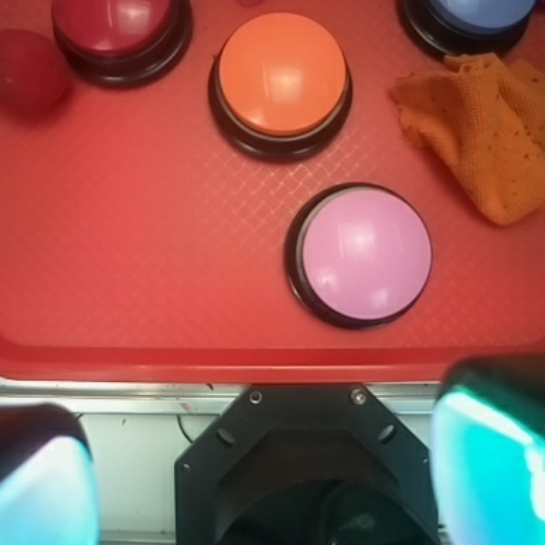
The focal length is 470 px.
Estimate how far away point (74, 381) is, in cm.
27.4
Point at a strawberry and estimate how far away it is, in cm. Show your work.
Pixel: (23, 70)
Edge pixels: (13, 30), (13, 111)
Size in the image = 111 − 30 = 81 px
True size ≈ 4.5 cm
Distance = focal length × true size / size in the image = 470 × 4.5 / 81 = 26.1 cm
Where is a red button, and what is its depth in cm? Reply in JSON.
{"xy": [119, 2], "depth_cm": 25.8}
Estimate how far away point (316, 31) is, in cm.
25.5
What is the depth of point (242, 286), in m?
0.281
